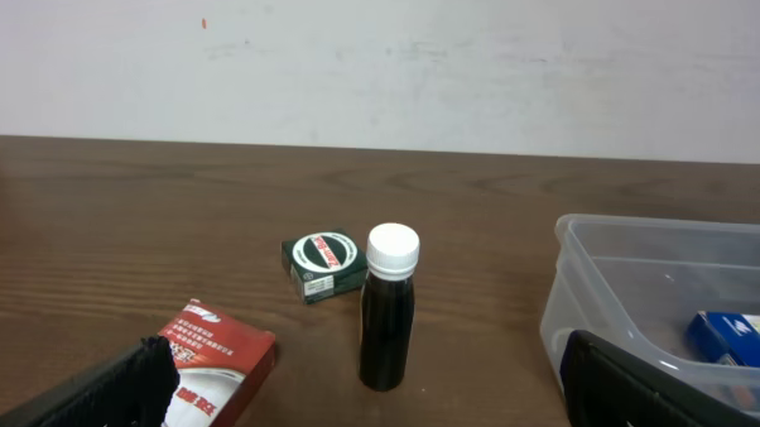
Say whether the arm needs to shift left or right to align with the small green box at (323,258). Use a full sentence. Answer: To grasp the small green box at (323,258), the jaws have to slide left.
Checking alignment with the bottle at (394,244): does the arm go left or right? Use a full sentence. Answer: The side of the gripper that the bottle at (394,244) is on is the right.
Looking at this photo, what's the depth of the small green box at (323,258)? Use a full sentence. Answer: The small green box at (323,258) has a depth from the camera of 13.8 inches.
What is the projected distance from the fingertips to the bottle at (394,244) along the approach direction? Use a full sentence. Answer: The fingertips would come level with the bottle at (394,244) after a forward move of 5.0 inches.
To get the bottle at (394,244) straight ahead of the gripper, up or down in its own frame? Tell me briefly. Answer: The gripper should go down.
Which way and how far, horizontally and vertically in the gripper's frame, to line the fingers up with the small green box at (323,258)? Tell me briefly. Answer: You'd move 1.2 inches left and 4.7 inches down.
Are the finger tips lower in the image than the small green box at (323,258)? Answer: Yes.
